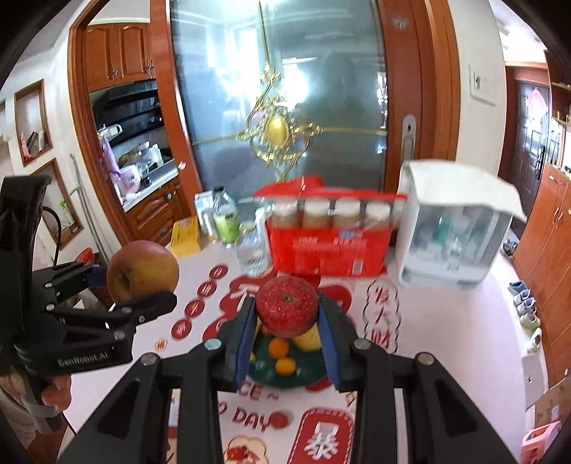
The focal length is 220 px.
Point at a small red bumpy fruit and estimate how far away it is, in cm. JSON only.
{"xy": [286, 303], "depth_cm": 10.7}
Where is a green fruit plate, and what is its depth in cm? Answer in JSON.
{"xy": [310, 371], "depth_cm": 33.9}
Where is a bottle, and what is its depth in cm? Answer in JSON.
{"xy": [225, 210], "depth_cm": 61.2}
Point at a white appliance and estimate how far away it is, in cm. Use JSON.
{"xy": [456, 216], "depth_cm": 33.7}
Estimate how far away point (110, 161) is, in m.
0.909
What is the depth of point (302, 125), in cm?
49.9
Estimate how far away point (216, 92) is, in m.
0.484
